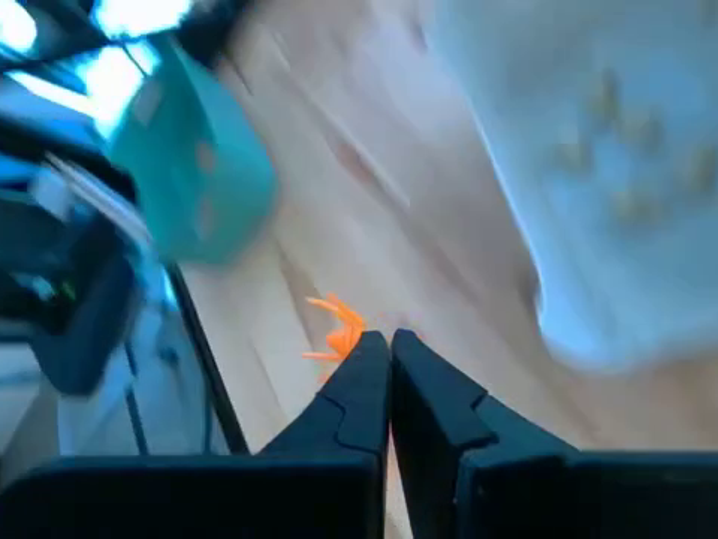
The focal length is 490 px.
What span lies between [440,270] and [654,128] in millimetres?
135

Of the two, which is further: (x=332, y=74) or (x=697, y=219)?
(x=332, y=74)

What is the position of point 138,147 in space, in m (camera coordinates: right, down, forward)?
(-0.239, -0.132, 0.515)

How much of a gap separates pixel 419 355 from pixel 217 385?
0.375m

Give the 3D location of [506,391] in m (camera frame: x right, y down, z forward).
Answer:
(0.080, 0.066, 0.265)

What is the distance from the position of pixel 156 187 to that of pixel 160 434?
1.805 meters

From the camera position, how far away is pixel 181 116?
20.38 inches

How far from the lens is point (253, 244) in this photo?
43.6 centimetres

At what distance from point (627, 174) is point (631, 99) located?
4.0 centimetres

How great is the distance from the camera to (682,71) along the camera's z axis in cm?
23.8

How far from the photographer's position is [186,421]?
190.0 cm

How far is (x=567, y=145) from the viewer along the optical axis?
267 millimetres

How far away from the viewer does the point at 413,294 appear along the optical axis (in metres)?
0.315

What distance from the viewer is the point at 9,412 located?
2.973 m

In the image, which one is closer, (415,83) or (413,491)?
(413,491)

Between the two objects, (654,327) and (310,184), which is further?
(310,184)

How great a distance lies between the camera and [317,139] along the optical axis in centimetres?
40.7
